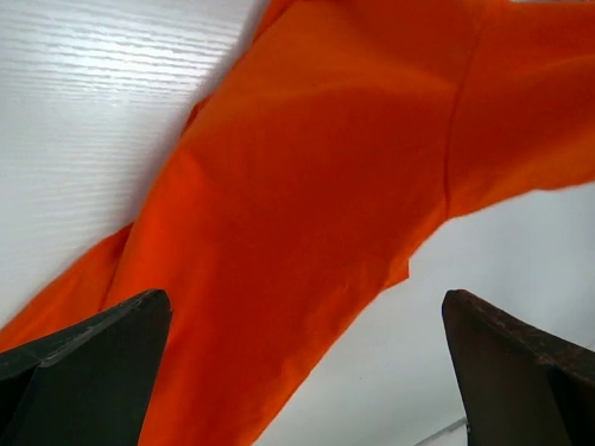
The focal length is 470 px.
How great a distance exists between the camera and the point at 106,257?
0.28 m

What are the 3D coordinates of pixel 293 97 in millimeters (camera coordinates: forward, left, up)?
(257, 2, 68)

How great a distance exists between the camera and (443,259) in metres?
0.46

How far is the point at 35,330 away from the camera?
0.26m

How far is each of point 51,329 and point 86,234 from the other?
57 millimetres

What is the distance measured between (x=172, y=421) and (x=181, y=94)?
204 millimetres

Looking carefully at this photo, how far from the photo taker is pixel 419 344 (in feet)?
1.46

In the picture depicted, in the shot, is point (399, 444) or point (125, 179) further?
point (399, 444)

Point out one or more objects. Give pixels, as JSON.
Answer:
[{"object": "orange shirt", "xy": [331, 183]}]

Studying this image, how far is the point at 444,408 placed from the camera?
18.62 inches

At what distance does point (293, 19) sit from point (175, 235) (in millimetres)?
160

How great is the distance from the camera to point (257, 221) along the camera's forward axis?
0.862 feet

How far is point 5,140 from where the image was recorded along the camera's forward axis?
0.26m

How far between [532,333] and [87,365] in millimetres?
97

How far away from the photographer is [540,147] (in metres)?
0.20

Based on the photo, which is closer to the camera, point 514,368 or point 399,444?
point 514,368

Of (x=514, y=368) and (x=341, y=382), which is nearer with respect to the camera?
(x=514, y=368)

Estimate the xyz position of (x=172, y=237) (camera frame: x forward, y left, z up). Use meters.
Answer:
(0.271, 0.071, -0.009)
